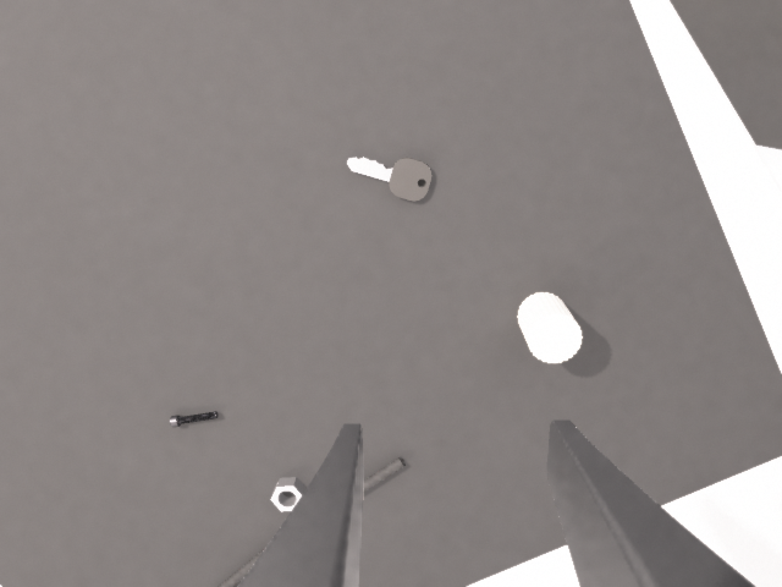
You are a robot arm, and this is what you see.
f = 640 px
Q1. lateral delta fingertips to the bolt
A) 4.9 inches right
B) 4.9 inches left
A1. B)

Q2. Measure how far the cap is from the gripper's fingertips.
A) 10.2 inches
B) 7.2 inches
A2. B)

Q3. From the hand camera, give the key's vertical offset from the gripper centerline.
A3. 0.5 inches up

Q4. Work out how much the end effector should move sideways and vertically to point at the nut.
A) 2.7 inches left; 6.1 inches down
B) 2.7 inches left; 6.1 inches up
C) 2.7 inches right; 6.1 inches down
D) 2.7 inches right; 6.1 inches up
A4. A)

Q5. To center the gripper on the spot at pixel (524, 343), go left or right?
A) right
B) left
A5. A)

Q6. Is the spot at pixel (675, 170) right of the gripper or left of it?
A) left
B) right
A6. B)

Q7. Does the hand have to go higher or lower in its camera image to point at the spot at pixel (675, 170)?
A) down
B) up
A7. B)

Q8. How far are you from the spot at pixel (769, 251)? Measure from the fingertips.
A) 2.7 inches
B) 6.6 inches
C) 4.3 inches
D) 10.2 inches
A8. D)

